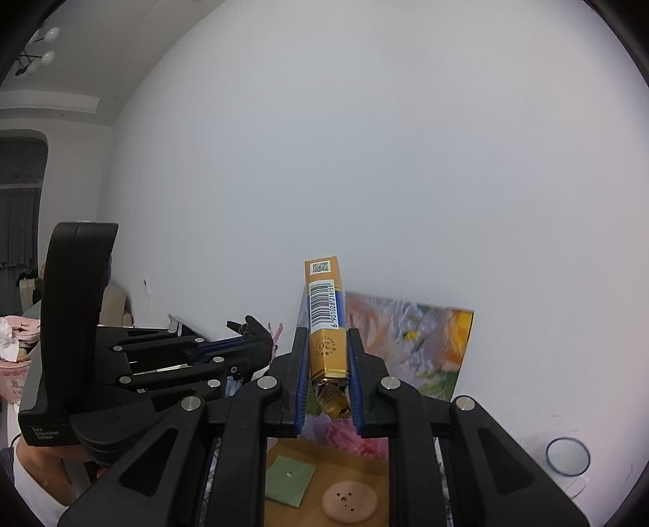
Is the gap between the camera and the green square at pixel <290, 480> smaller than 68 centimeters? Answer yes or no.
Yes.
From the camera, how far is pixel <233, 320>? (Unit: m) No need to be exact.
0.60 meters.
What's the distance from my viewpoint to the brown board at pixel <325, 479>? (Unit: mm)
296 millimeters.
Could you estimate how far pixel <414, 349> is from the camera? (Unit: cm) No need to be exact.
35 centimeters.
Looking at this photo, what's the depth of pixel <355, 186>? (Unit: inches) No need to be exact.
17 inches.
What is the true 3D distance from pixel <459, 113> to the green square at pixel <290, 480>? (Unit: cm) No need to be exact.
66 centimeters.
